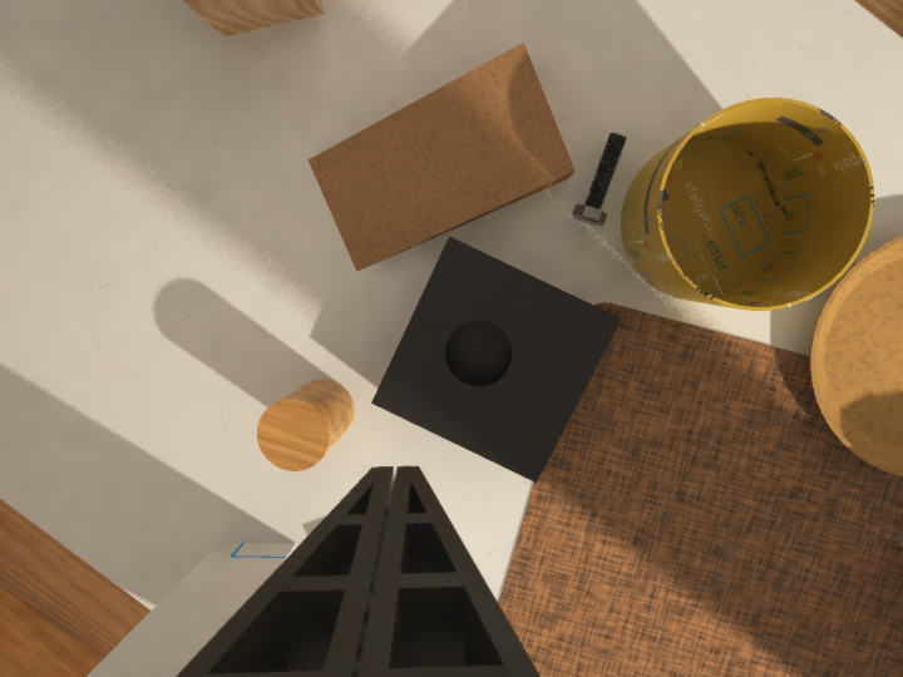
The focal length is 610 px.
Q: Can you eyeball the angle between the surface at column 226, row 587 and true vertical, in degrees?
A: 0
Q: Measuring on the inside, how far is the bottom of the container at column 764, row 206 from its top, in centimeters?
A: 7
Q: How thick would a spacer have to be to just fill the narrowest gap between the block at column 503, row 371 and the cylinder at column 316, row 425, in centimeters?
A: 2
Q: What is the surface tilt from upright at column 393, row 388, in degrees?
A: 90
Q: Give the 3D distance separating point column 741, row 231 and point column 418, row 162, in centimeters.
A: 18
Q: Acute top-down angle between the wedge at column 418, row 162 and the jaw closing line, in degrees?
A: 22
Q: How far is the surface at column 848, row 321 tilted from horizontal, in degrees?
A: 0
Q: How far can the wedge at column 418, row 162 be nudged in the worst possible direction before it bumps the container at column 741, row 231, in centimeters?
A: 3
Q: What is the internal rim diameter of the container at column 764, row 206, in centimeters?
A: 9
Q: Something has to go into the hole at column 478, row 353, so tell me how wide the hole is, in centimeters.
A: 3
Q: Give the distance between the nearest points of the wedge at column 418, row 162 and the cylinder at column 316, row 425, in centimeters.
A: 7
